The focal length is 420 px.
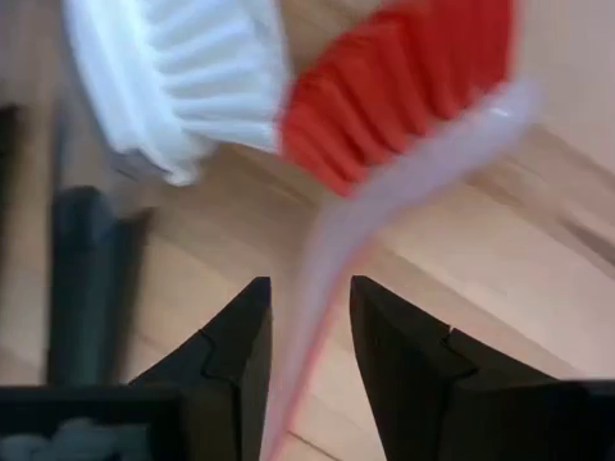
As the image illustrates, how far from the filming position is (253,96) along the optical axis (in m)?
0.10

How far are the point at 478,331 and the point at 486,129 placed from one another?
0.07m

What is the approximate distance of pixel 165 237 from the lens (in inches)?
5.83

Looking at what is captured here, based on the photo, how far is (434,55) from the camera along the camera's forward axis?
4.28 inches

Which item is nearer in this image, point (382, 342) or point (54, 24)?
point (382, 342)

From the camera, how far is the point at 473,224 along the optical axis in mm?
138

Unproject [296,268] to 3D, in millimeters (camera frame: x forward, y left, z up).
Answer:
(148, 4, -13)

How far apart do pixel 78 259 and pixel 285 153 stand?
0.08 meters

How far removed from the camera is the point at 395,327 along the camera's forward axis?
7.8 centimetres

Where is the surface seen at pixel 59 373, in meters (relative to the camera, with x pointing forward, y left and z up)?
(0.143, 0.089, -0.051)

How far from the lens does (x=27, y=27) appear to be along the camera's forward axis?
12.6 centimetres

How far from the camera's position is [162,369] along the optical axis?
0.06 metres

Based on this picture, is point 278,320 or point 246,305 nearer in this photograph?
point 246,305

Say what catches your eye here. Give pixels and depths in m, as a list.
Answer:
- pink brush [377,192]: 0.136 m

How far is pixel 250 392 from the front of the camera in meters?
0.07

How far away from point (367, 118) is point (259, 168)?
0.04 meters

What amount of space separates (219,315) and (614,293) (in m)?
0.13
